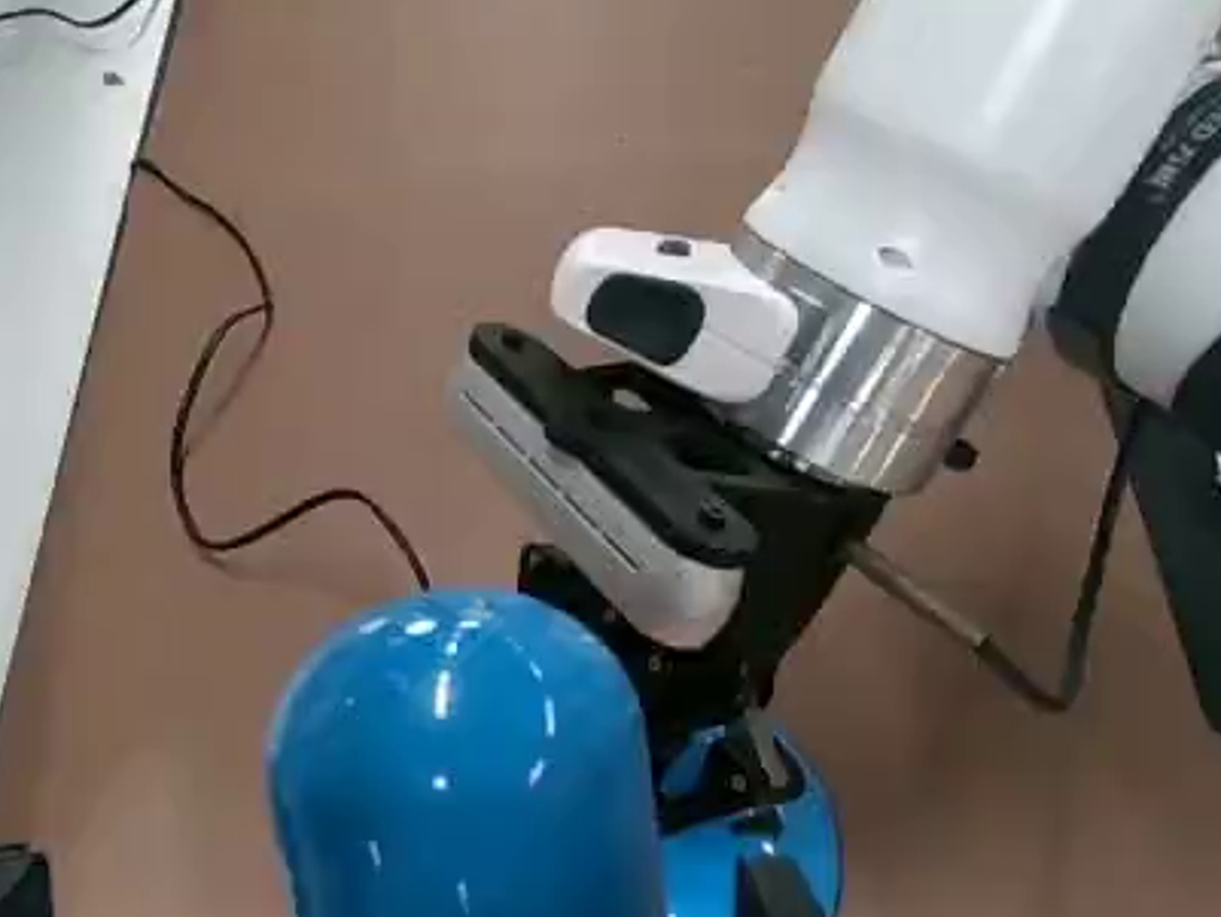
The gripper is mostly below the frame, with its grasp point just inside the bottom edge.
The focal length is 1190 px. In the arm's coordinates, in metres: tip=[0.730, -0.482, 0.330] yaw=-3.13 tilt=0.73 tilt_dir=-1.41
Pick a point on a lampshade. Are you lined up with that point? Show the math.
Lampshade: pixel (470, 903)
Going straight down, the gripper lands at: (400, 875)
Gap right in the image ≈ 0.009 m
Gap up in the image ≈ -0.004 m
Image right, in the arm's axes = (cos(yaw), sin(yaw)) = (cos(-3.13), sin(-3.13)) = (-1.000, -0.012)
Image up, in the arm's axes = (-sin(yaw), cos(yaw)) = (0.012, -1.000)
Move = gap right · image right + gap up · image up = 0.009 · (-1.000, -0.012) + (-0.004) · (0.012, -1.000) = (-0.009, 0.004) m
New position = tip + move = (0.730, -0.482) + (-0.009, 0.004) = (0.721, -0.478) m
Distance to move = √((-0.009)² + 0.004²) = 0.010 m
Lined up (within 0.02 m)? 0.010 < 0.02, so yes
